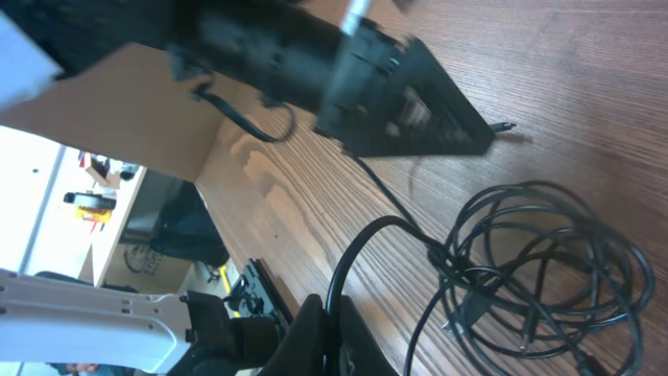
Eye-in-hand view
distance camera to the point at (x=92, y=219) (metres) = 1.96
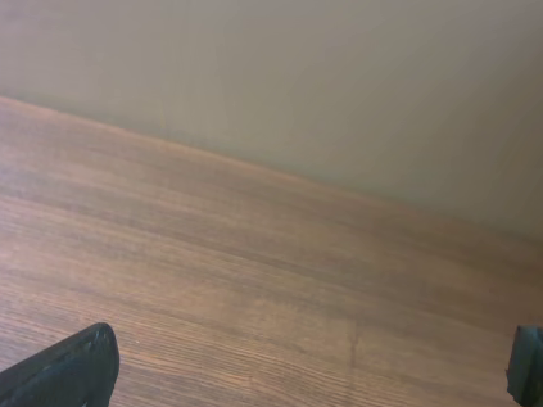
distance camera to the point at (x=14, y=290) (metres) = 0.34
